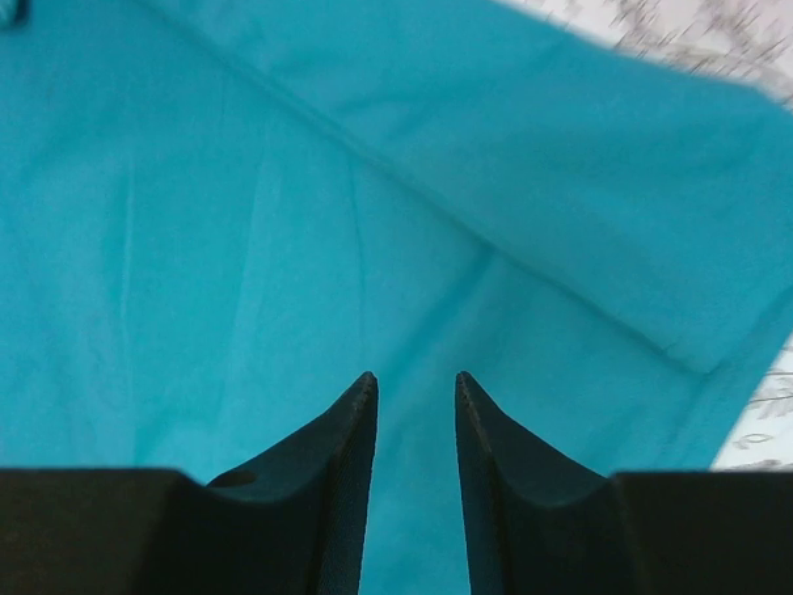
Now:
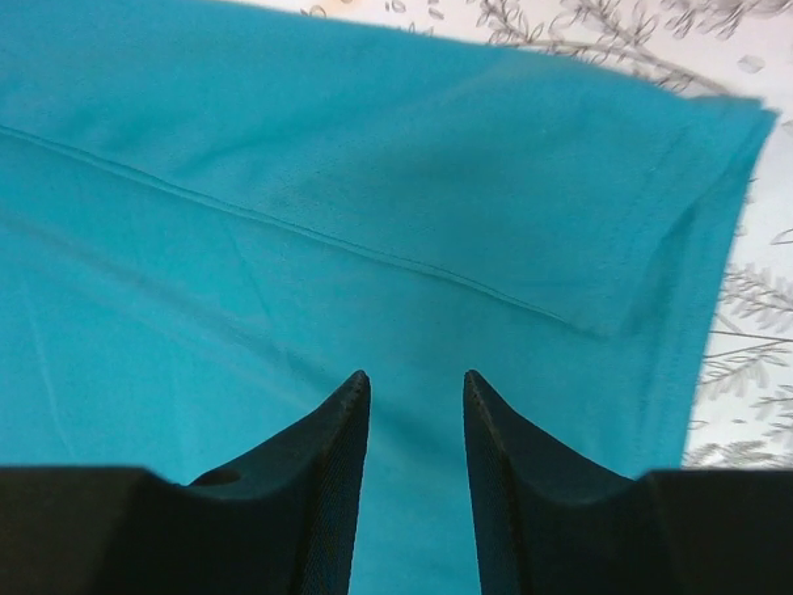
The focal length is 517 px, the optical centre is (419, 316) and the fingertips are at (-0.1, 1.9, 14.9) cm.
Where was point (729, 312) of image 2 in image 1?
out of view
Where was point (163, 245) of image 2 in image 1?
[280, 169]
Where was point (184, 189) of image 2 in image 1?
[333, 123]
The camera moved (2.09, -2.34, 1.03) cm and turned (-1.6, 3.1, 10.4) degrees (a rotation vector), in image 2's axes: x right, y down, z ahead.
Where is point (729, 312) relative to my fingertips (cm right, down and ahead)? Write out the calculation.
Match in image 1: out of view, so can't triangulate
Depth by eye ~ 18.4 cm
Right of the camera ~ 11.2 cm
Down from the camera ~ -0.1 cm
From the fingertips = (right, down, depth) - fingertips = (11.2, -0.1, 18.4) - (-0.1, 1.9, 14.9) = (11.3, -2.0, 3.5) cm
Between the fingers? no
